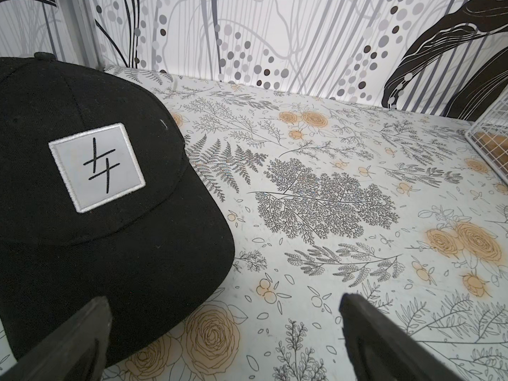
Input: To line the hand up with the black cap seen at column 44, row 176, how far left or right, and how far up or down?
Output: 4.6 in left, 0.5 in up
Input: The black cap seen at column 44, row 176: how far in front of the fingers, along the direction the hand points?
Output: ~3.0 in
